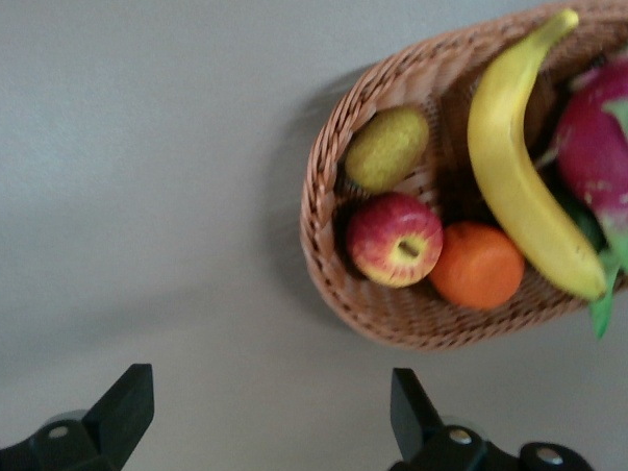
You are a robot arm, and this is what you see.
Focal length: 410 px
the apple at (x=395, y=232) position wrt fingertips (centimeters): 7.9 to the right; 5.5 up; 13.0 forward
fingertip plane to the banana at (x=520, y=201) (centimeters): 13.5
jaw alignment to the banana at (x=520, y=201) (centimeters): 17.2 to the right; 7.7 up
